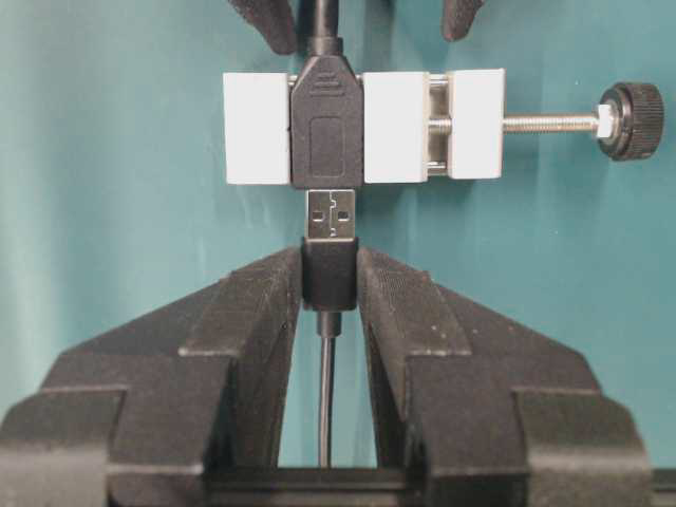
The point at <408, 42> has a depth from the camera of 177 millimeters.
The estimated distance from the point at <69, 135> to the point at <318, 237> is 70 millimeters.
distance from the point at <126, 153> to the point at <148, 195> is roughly 12 millimeters
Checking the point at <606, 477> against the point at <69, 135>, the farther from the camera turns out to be the point at <69, 135>.
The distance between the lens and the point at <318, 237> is 170 millimeters.
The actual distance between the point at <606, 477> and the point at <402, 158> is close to 112 millimeters.
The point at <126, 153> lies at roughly 178 millimeters from the camera.
